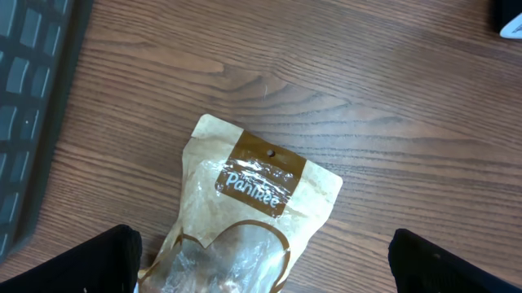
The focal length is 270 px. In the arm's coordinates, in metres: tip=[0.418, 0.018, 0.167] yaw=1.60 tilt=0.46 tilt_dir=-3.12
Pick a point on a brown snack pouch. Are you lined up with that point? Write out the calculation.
Brown snack pouch: at (259, 194)
Going straight down, the gripper lands at: (260, 184)
Offset right in the picture ~ 0.000 m
Offset up in the picture ~ -0.010 m
Picture right, in the arm's axes = (cos(yaw), sin(yaw)) = (cos(1.60), sin(1.60)) = (-0.029, 1.000)
Picture up, in the arm's axes = (-sin(yaw), cos(yaw)) = (-1.000, -0.029)
Move = offset right * picture right + offset up * picture up = 0.000 * (-0.029, 1.000) + (-0.010) * (-1.000, -0.029) = (0.010, 0.000) m
Goal = tip + move = (0.418, 0.018) + (0.010, 0.000) = (0.428, 0.018) m
Length of the move = sqrt(0.010**2 + 0.000**2) = 0.010 m
Lined up (within 0.02 m)? 0.010 < 0.02, so yes
